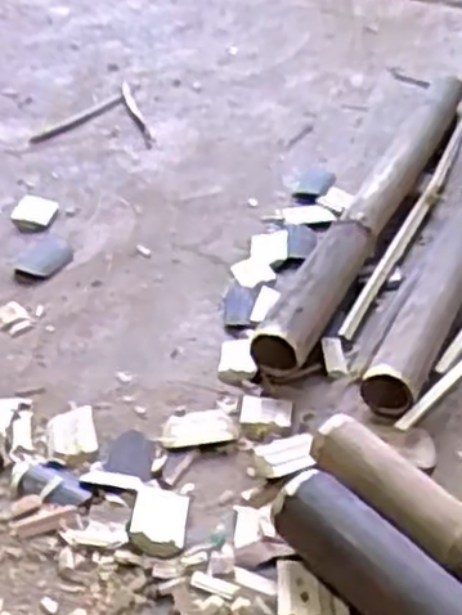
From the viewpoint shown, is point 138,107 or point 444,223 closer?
point 444,223

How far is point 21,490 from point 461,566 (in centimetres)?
33.6

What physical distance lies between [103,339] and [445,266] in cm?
34.0

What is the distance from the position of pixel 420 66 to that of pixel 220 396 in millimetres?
777

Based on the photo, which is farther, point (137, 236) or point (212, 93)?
point (212, 93)

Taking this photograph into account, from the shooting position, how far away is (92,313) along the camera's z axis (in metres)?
0.89

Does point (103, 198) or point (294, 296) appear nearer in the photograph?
point (294, 296)

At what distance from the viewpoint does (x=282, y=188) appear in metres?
1.07

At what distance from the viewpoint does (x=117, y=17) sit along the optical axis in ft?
4.79

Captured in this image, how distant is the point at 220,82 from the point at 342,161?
26.7 centimetres

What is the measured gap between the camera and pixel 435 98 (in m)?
1.17

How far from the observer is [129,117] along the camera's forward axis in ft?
3.93

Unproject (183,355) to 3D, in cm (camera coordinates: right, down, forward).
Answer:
(-4.5, 4.6, 83.6)

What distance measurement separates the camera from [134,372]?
0.81 meters

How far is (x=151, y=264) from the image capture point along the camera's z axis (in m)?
0.96

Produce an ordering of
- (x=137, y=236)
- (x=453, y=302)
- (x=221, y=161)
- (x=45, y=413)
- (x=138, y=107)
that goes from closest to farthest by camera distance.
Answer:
1. (x=45, y=413)
2. (x=453, y=302)
3. (x=137, y=236)
4. (x=221, y=161)
5. (x=138, y=107)

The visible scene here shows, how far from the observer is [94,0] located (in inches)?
59.56

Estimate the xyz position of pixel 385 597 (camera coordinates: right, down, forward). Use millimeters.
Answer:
(100, 188, 580)

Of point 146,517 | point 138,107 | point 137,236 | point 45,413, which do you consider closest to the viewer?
point 146,517

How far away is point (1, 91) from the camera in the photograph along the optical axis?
1.29 metres

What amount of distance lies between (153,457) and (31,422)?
11.5 cm

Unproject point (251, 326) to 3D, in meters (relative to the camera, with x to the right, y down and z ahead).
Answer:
(0.020, 0.018, 0.857)

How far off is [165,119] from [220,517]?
691mm
